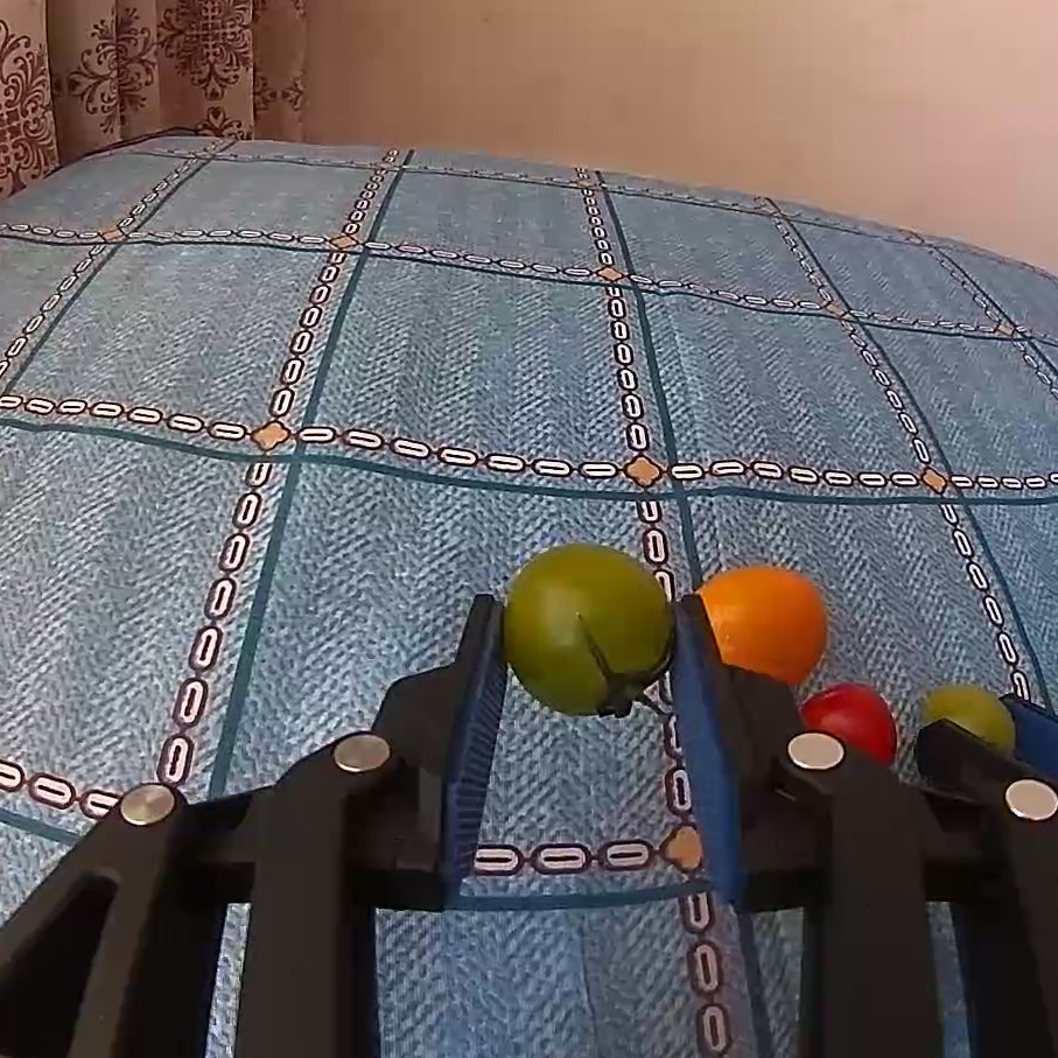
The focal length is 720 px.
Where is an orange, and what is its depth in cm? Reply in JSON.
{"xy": [768, 619], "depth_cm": 17.9}
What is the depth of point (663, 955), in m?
0.135
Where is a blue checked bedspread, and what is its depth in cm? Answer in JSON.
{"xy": [184, 456], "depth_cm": 21.3}
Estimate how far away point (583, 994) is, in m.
0.126
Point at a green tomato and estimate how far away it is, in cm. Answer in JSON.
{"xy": [587, 619], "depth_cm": 11.4}
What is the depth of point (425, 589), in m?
0.198
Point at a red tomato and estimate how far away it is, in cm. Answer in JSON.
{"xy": [853, 714], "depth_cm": 16.8}
